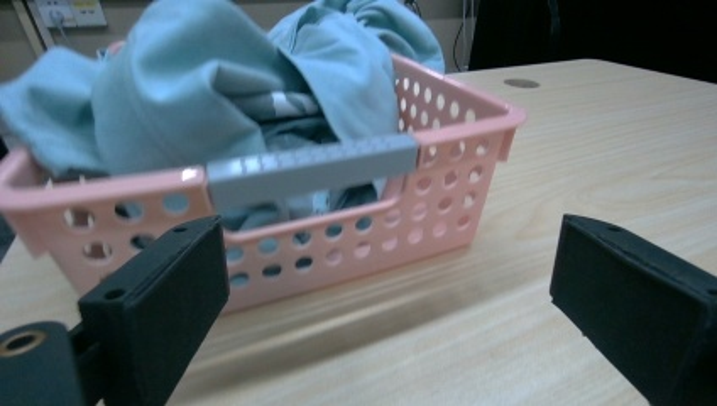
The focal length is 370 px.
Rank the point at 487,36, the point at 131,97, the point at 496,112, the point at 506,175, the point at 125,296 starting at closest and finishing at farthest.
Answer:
the point at 125,296 → the point at 131,97 → the point at 496,112 → the point at 506,175 → the point at 487,36

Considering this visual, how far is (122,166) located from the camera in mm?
165

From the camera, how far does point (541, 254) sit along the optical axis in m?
0.21

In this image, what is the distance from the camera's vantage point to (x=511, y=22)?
1390 millimetres

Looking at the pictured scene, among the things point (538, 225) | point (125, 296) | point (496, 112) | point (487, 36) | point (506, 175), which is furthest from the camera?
point (487, 36)

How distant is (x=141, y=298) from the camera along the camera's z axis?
59 mm

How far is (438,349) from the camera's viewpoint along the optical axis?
0.533 ft

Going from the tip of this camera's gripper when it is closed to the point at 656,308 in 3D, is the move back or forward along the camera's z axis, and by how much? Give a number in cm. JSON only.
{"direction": "back", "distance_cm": 4.9}

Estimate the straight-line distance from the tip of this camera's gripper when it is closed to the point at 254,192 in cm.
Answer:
4.9

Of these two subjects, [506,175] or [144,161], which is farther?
[506,175]

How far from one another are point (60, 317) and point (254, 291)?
97 millimetres

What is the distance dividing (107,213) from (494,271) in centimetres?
18.3

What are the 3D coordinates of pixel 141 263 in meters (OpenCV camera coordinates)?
(-0.041, 0.011, 0.068)

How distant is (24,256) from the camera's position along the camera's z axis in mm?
212

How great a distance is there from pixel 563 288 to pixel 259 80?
0.17 meters

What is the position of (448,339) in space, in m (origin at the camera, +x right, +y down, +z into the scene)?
(0.041, 0.062, 0.167)

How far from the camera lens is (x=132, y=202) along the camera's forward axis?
0.406 feet

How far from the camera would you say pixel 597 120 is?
0.41 metres

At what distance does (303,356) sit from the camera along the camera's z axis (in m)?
0.16

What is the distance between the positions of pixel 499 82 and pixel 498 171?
0.30 metres

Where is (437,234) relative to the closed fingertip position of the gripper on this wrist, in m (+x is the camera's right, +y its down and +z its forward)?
(0.033, 0.009, 0.084)

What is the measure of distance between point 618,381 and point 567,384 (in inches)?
0.86

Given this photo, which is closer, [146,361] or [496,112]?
[146,361]

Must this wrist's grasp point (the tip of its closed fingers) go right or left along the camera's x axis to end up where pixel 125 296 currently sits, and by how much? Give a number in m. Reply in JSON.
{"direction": "left", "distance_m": 0.047}

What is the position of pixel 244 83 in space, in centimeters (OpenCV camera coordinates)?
(-5.9, -6.2, 18.8)

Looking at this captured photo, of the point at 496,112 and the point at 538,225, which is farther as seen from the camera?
the point at 538,225
